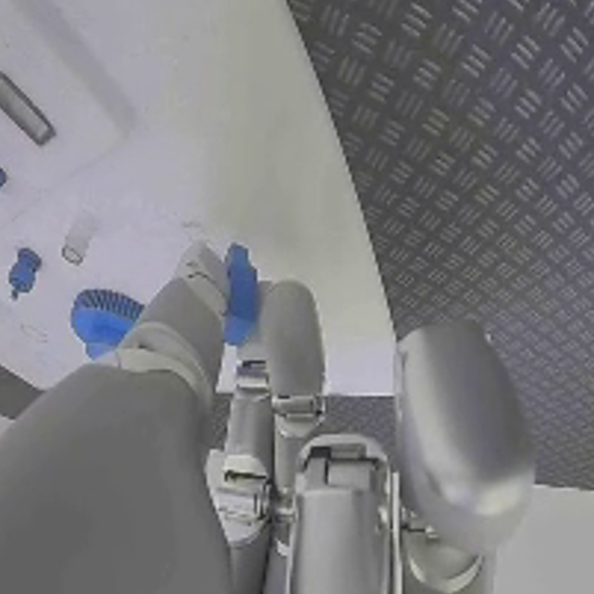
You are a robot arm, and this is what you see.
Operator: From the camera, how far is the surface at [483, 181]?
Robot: 4.6 in.
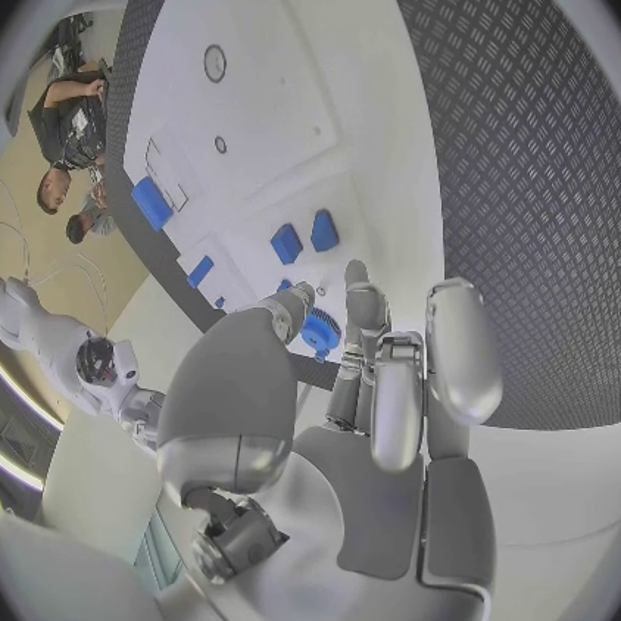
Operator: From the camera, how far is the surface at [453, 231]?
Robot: 4.2 in.
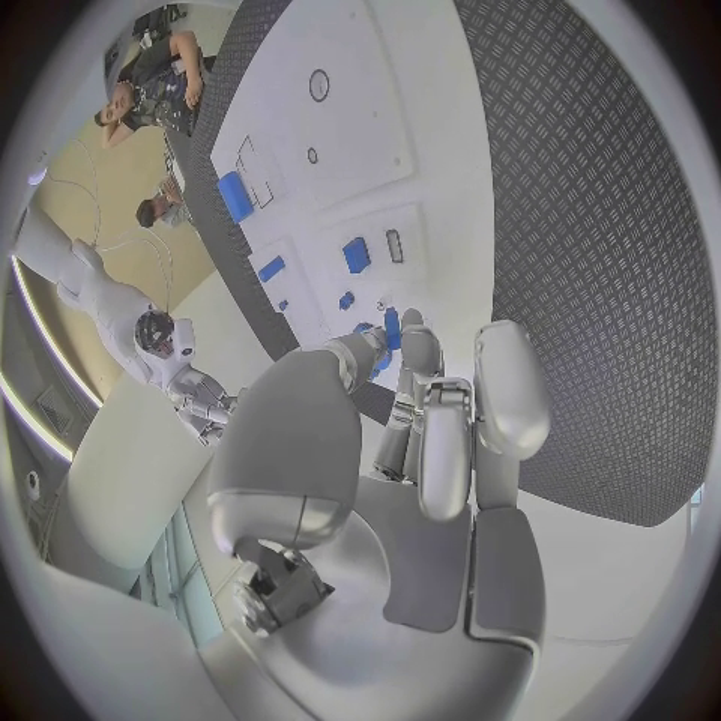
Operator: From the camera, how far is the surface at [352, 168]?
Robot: 5.2 in.
